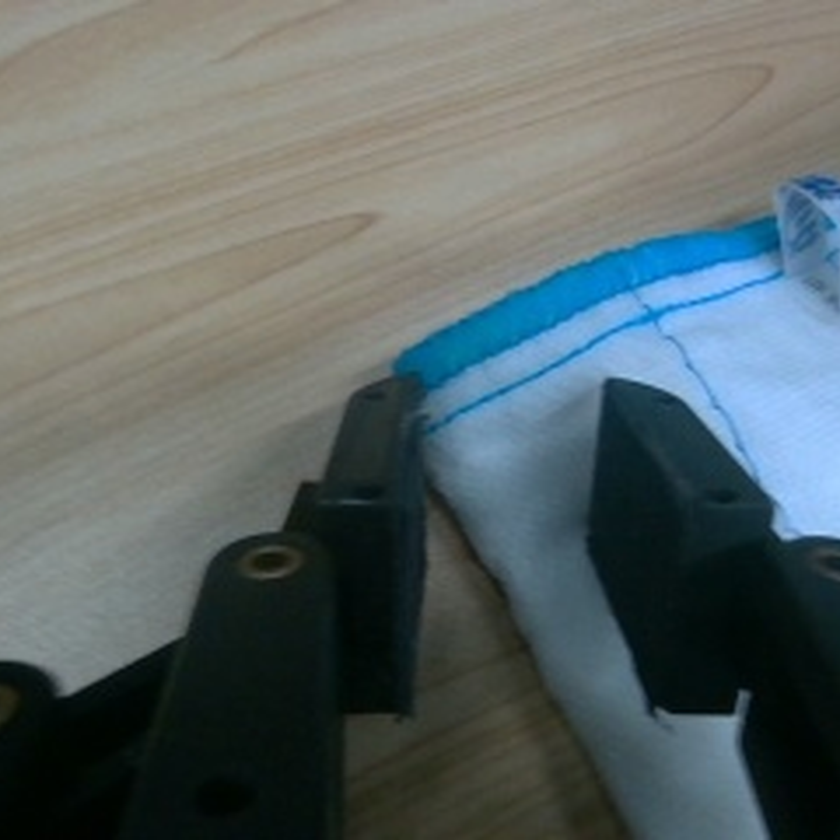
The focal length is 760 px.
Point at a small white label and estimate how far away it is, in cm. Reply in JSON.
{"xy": [831, 225], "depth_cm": 10.4}
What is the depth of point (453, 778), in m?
0.10
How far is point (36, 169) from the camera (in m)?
0.13
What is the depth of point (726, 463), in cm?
7.6
